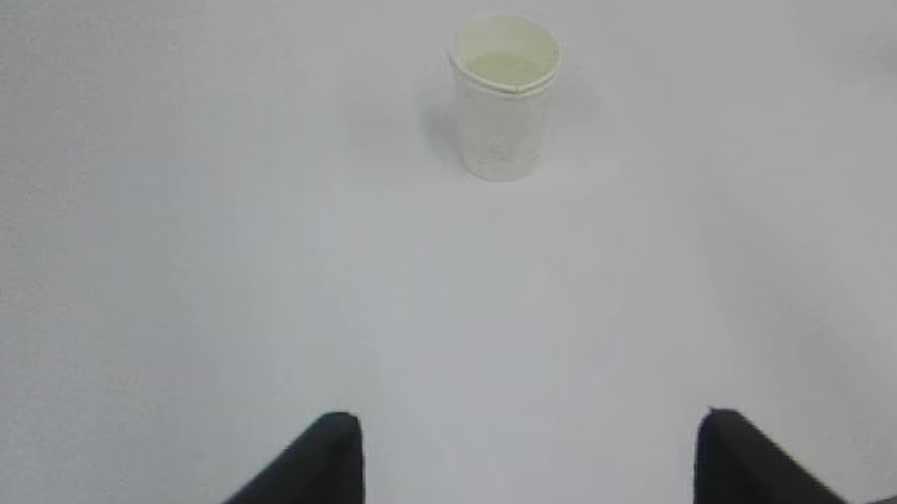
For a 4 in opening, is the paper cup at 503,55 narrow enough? yes
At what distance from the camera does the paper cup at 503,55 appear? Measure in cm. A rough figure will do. 52 cm
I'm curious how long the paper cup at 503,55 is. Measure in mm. 105 mm
